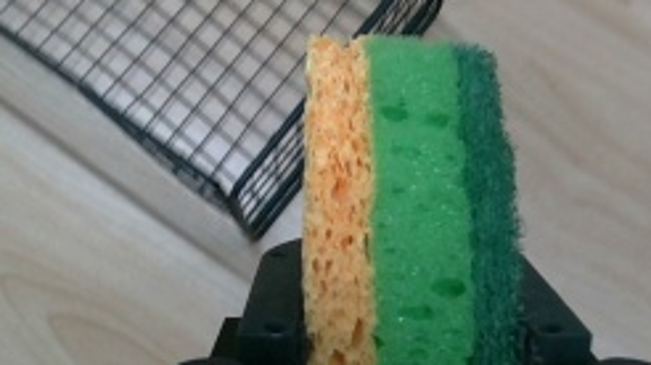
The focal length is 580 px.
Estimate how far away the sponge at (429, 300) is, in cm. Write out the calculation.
Physical span ~ 2.8 cm
Endpoints: (304, 299), (516, 301)
Span in the image = sqrt((516 - 304)**2 + (301 - 299)**2) = 212 px
Distance from the camera = focal length * physical span / span in the image = 580 * 2.8 / 212 = 7.7 cm
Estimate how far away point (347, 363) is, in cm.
7.4
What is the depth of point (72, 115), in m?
0.26
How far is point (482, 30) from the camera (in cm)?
27.7
